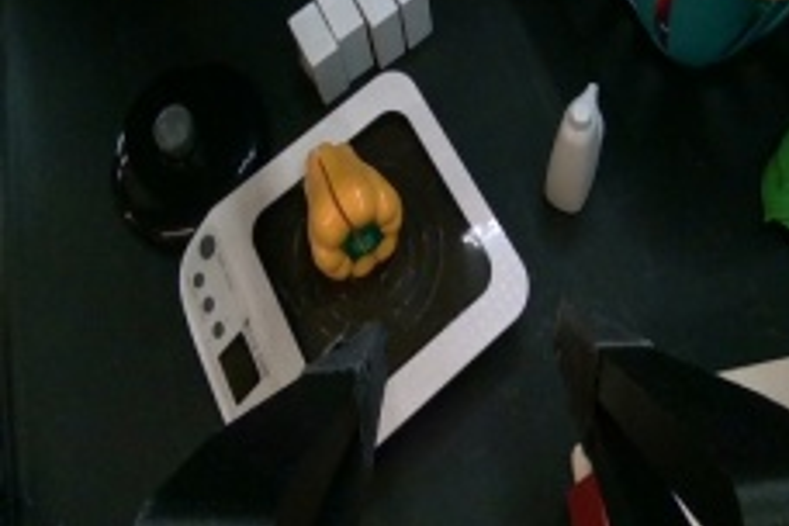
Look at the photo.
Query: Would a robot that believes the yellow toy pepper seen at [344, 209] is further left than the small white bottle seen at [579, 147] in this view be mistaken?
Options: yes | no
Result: no
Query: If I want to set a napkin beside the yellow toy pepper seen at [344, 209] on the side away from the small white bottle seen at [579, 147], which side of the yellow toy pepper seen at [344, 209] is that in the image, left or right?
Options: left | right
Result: left
